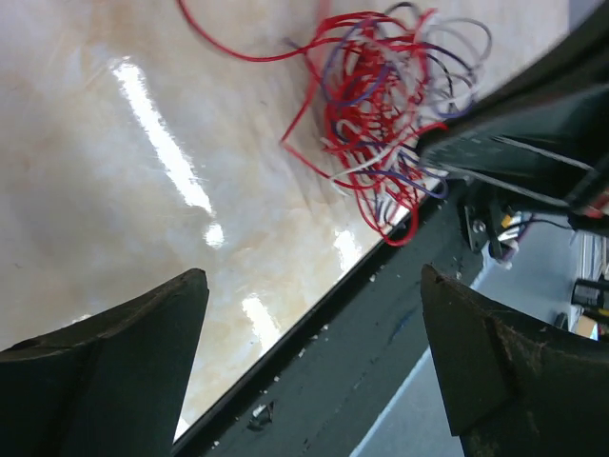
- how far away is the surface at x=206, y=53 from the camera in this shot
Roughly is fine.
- about 6 inches
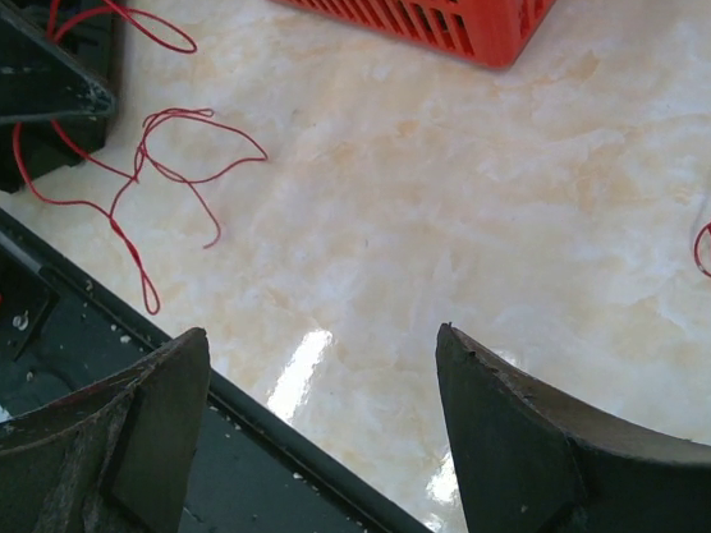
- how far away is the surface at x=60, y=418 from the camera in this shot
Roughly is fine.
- about 3 inches
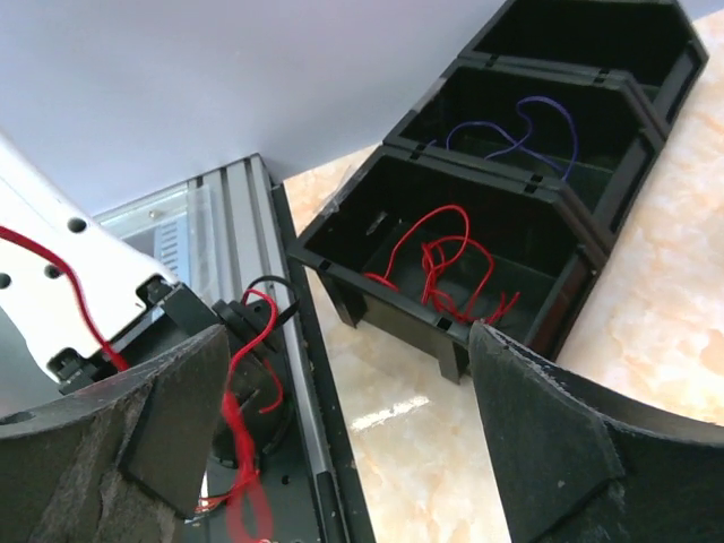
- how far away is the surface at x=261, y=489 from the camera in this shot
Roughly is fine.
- about 11 inches
